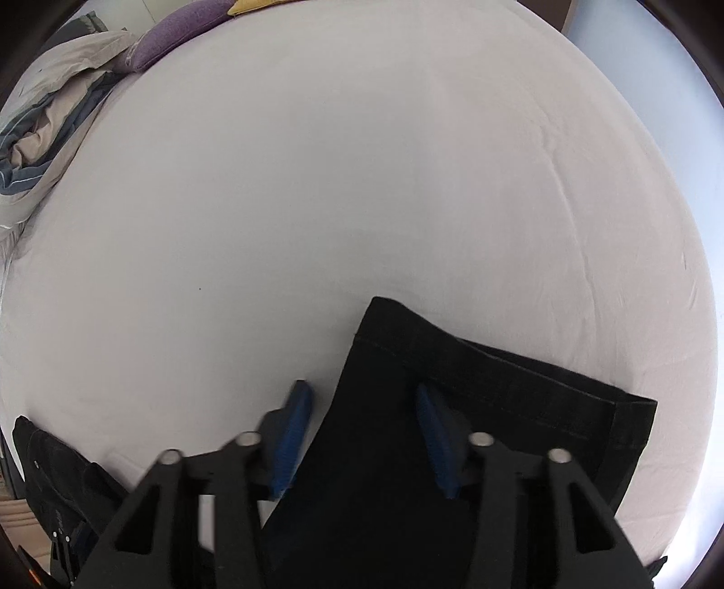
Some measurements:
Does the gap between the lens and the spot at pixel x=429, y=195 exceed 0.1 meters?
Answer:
yes
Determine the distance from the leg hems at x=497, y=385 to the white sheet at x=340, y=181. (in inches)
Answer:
About 5.2 inches apart.
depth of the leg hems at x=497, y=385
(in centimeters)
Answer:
It's roughly 11.1 centimeters from the lens.
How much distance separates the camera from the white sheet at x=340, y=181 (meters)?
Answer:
The camera is 0.142 meters from the white sheet at x=340, y=181.
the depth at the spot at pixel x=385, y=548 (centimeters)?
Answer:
Estimated at 10.3 centimeters.
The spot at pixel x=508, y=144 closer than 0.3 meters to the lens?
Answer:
yes
